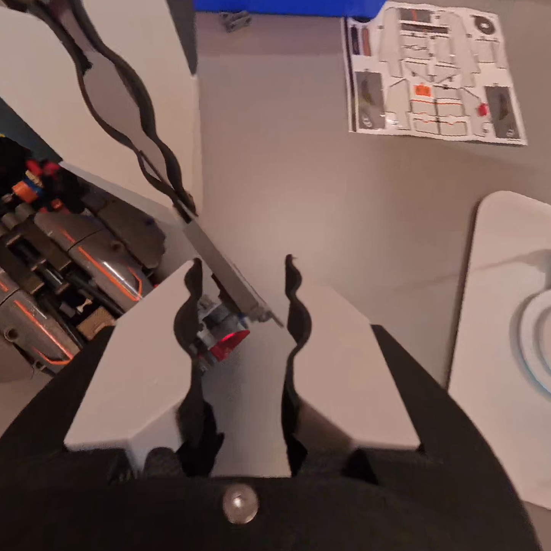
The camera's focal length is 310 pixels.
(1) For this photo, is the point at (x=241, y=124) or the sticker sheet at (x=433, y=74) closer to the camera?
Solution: The point at (x=241, y=124).
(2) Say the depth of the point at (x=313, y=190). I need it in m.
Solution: 0.252 meters.
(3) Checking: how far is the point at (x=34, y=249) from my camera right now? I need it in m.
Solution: 0.140 meters.
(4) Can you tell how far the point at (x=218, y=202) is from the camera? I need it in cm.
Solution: 23.3 centimeters.
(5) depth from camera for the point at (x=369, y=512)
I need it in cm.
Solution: 4.9 centimeters.
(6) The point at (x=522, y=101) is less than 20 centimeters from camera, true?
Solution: No.
